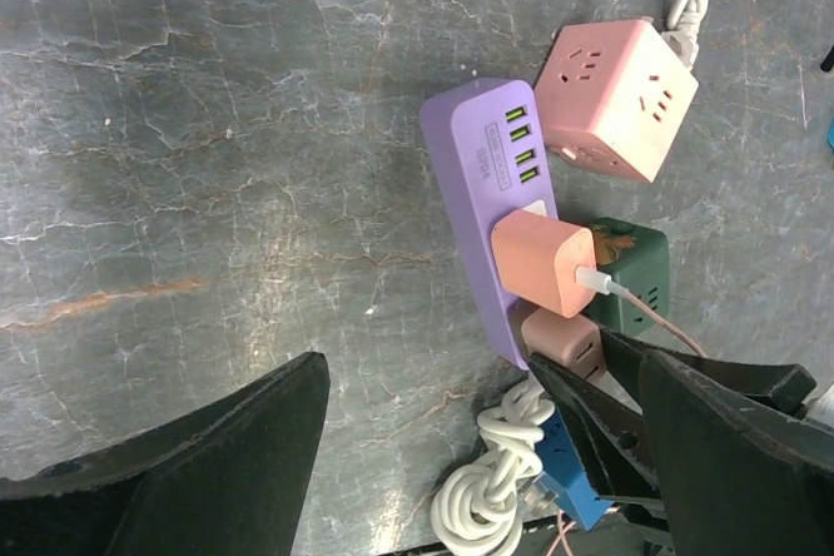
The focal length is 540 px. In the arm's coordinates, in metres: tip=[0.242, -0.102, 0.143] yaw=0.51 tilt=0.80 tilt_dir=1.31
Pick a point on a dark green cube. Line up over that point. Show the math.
Dark green cube: pixel (629, 243)
Going straight down, the gripper lands at: (313, 254)
Offset right in the image ≈ 0.169 m
Offset up in the image ≈ -0.011 m (measured in the arm's xy plane; from this camera angle, the point appears above the landing spot)
Image right, in the arm's axes = (cos(yaw), sin(yaw)) = (cos(0.51), sin(0.51)) = (0.873, 0.488)
Image up, in the arm's axes = (-sin(yaw), cos(yaw)) = (-0.488, 0.873)
Move = offset right × image right + offset up × image up = 0.169 × (0.873, 0.488) + (-0.011) × (-0.488, 0.873) = (0.153, 0.073) m
New position = tip + move = (0.242, -0.102) + (0.153, 0.073) = (0.395, -0.029) m
Length of the move = √(0.153² + 0.073²) = 0.170 m
Lined up to begin with (within 0.02 m)? 0.170 ≥ 0.02, so no
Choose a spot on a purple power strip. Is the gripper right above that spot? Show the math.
Purple power strip: pixel (481, 137)
Going straight down, the gripper lands at: (313, 254)
Offset right in the image ≈ 0.071 m
Offset up in the image ≈ 0.052 m
Image right, in the arm's axes = (cos(yaw), sin(yaw)) = (cos(0.51), sin(0.51)) = (0.873, 0.488)
Image up, in the arm's axes = (-sin(yaw), cos(yaw)) = (-0.488, 0.873)
Move = offset right × image right + offset up × image up = 0.071 × (0.873, 0.488) + 0.052 × (-0.488, 0.873) = (0.037, 0.080) m
New position = tip + move = (0.242, -0.102) + (0.037, 0.080) = (0.279, -0.022) m
Length of the move = √(0.037² + 0.080²) = 0.088 m
Lined up (within 0.02 m)? 0.088 ≥ 0.02, so no
